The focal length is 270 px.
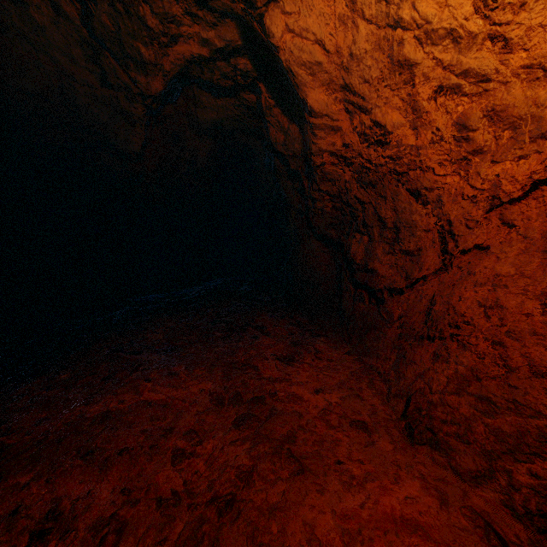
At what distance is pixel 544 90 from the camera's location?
192 cm

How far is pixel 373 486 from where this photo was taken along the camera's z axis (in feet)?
4.75

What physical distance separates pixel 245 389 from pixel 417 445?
1327 millimetres

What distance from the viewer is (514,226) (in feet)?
6.65

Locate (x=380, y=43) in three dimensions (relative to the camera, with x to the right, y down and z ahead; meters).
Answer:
(1.07, -2.31, 2.74)

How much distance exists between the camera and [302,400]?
86.9 inches

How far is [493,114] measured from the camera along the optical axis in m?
2.20

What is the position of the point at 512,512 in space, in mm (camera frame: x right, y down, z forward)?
(1144, 1144, 1310)

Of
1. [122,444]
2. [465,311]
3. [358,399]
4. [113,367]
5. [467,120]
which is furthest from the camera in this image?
[113,367]

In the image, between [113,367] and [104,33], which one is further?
[104,33]

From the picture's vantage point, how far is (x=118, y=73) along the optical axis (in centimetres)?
377

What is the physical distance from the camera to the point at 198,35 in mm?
3518

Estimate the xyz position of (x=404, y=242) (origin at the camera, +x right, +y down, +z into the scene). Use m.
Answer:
(1.45, -0.34, 3.01)

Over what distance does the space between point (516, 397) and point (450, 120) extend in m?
2.29

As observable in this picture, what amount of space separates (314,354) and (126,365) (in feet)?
6.25

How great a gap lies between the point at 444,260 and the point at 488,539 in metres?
1.92

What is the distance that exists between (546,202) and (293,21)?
3.09 m

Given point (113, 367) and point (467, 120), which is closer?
point (467, 120)

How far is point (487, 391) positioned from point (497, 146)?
1894mm

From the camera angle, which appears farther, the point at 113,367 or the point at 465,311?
the point at 113,367

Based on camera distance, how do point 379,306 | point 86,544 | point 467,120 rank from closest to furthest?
point 86,544, point 467,120, point 379,306

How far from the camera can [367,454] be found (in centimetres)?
166

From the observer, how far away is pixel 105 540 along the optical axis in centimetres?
128
